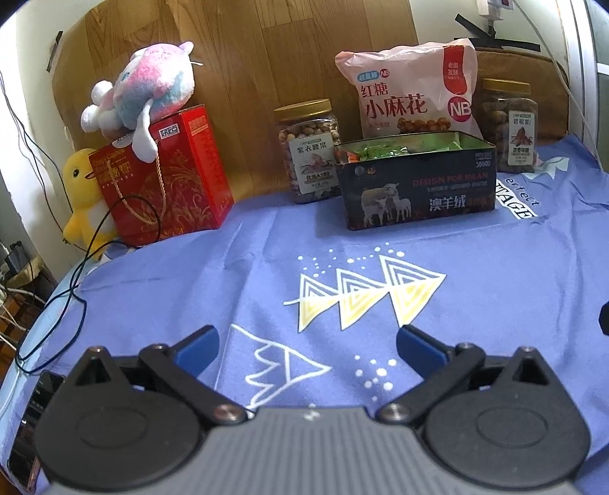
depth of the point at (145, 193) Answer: 0.392 m
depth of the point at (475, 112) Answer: 0.392 m
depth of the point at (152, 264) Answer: 0.365 m
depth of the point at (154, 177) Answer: 0.376 m
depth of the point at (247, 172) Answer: 0.496 m
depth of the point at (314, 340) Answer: 0.214 m
